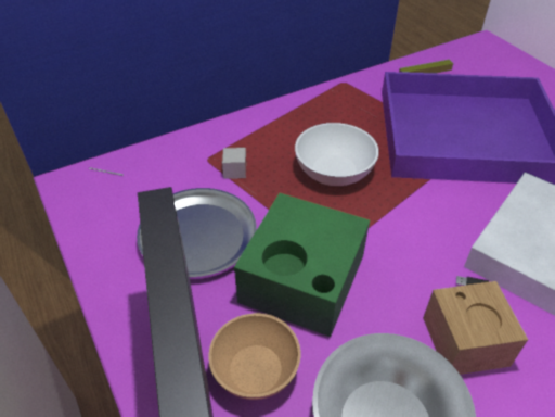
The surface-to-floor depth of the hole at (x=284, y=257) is 0.026m.
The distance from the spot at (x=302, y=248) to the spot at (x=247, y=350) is 0.130m.
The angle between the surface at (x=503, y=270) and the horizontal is 89 degrees.
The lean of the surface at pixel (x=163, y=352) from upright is 90 degrees.
